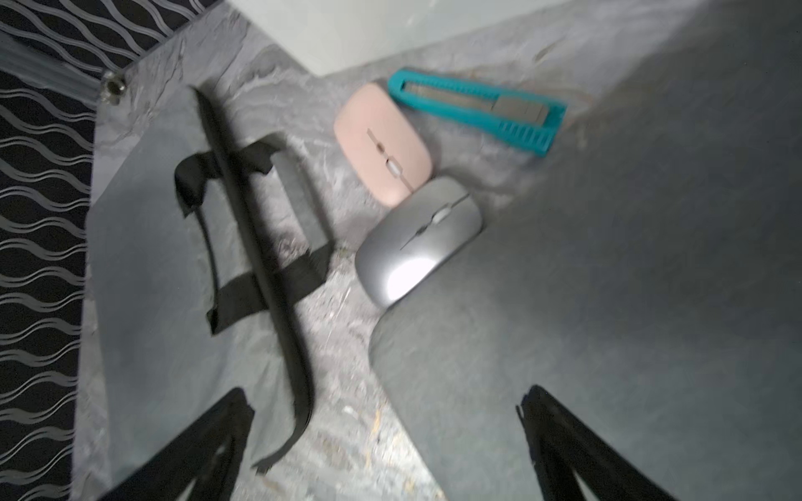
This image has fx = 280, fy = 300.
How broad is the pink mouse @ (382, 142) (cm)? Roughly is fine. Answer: 6
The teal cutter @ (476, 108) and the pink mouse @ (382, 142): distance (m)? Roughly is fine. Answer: 0.07
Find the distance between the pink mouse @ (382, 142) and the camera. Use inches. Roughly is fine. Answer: 8
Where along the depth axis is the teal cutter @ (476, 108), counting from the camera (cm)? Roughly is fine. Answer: 20
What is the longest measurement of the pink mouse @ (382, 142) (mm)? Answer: 92
